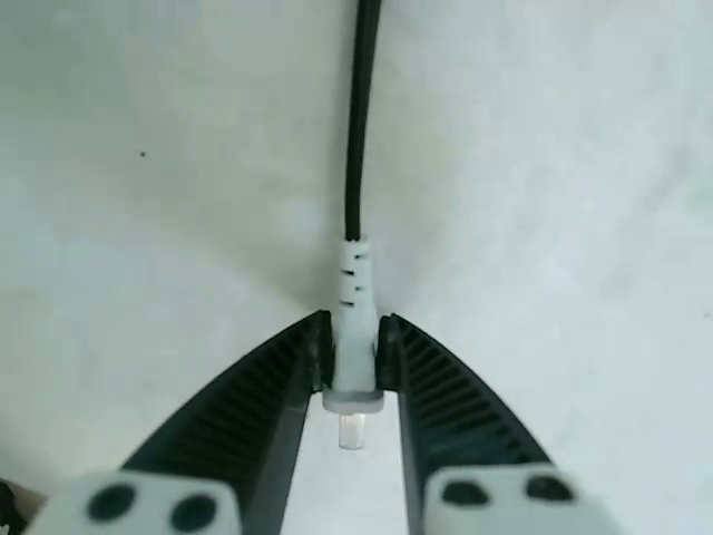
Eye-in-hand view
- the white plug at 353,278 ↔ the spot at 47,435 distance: 12 centimetres
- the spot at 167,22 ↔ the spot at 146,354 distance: 9 centimetres
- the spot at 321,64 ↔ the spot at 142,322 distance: 8 centimetres
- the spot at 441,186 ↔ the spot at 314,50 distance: 4 centimetres
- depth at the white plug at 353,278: 12 centimetres
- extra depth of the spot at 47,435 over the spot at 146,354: 2 centimetres
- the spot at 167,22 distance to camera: 10 centimetres
